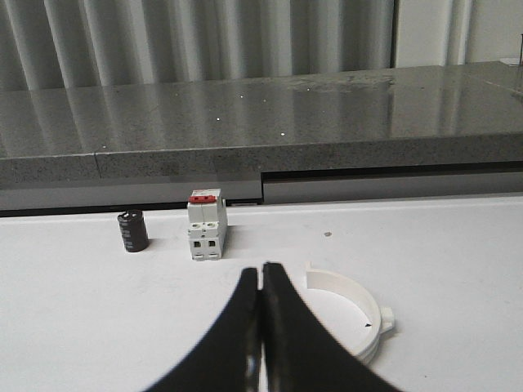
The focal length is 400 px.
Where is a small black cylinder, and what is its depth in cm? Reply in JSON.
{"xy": [131, 222], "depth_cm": 48.7}
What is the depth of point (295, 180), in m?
0.589
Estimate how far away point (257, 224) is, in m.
0.547
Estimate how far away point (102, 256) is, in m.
0.501
